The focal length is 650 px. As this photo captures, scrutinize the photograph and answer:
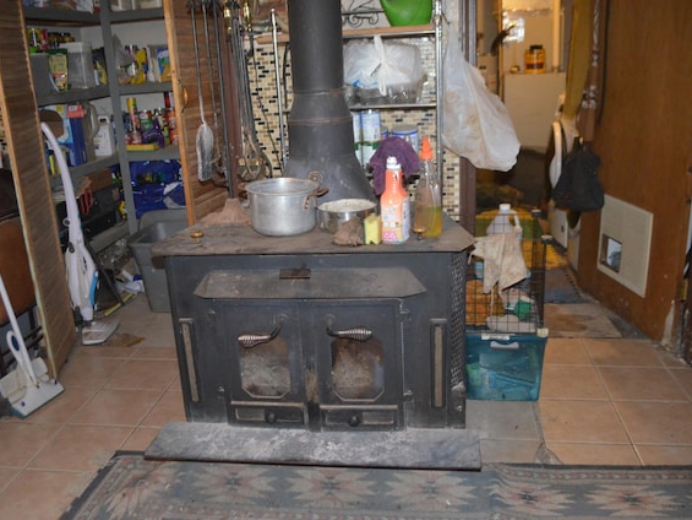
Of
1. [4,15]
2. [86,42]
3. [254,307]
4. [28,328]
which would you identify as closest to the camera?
[254,307]

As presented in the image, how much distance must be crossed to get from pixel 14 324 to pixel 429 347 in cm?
165

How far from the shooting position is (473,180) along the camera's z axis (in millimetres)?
2836

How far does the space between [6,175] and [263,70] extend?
1.19 metres

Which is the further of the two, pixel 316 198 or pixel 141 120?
pixel 141 120

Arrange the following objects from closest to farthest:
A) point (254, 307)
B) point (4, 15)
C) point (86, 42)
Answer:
point (254, 307) → point (4, 15) → point (86, 42)

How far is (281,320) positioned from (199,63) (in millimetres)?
1463

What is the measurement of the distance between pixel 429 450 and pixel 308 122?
115 centimetres

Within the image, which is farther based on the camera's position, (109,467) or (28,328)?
(28,328)

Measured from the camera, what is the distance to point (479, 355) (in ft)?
8.14

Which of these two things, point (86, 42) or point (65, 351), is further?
point (86, 42)

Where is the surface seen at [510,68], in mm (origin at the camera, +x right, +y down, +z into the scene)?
(1525, -1781, 6032)

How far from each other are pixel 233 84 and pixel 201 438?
71.0 inches

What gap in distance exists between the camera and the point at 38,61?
3.18m

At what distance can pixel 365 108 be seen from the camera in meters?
2.65

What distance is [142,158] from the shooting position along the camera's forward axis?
384 cm

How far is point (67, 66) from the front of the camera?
3488 mm

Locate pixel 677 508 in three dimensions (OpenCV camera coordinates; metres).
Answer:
(0.98, 0.73, 1.92)

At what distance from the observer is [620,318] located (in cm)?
328

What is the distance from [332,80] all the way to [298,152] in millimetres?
274

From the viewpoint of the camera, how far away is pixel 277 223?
2.10 m

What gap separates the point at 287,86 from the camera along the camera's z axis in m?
2.85

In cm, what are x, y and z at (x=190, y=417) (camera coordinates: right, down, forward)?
(-54, 55, 224)
